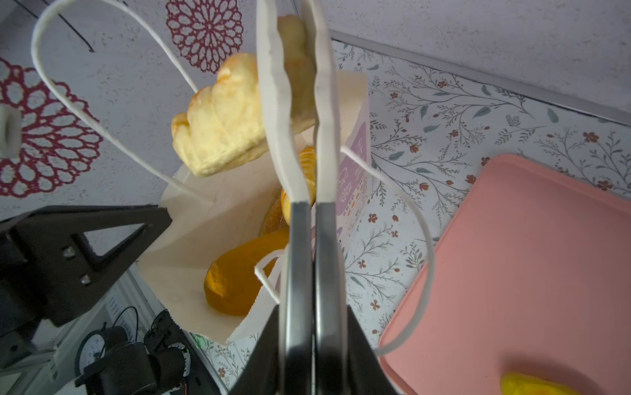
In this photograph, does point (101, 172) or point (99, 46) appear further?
point (101, 172)

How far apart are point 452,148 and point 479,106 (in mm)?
96

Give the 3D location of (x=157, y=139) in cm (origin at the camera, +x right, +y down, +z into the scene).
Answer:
(-35.6, -11.3, 50.2)

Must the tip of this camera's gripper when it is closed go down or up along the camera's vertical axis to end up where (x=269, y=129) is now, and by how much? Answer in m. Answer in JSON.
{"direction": "up", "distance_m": 0.071}

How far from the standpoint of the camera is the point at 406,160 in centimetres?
42.2

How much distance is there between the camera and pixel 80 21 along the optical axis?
337 millimetres

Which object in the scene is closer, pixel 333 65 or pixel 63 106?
pixel 333 65

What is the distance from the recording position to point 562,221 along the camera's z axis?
32.1 centimetres

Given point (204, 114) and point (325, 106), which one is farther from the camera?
point (204, 114)

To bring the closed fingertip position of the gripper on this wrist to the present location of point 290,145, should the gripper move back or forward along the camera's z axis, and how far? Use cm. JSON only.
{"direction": "back", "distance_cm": 1.8}

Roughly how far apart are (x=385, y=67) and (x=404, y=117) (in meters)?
0.136

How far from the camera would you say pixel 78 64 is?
1.177 feet

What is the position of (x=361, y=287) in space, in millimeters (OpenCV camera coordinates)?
(82, 152, 375)

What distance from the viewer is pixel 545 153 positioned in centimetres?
35.9

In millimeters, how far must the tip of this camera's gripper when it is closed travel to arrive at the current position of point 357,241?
320

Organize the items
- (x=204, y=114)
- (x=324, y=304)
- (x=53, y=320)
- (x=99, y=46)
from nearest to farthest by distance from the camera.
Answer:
(x=324, y=304) < (x=204, y=114) < (x=53, y=320) < (x=99, y=46)

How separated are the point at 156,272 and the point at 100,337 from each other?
47.6cm

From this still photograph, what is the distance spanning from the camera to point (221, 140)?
0.120 metres

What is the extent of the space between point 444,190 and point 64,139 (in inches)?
26.55

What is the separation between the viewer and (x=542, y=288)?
0.305 meters

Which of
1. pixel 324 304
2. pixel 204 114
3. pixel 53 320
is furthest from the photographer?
pixel 53 320

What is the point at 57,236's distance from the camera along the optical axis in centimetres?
14.2

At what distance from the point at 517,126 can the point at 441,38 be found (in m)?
0.224

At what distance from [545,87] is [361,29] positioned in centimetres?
39.8

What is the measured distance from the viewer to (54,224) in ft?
0.462

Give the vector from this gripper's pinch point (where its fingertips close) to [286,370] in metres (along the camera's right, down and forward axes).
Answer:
(-0.006, -0.006, -0.036)

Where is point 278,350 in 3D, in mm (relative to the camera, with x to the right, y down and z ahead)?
(-10, 41, 61)
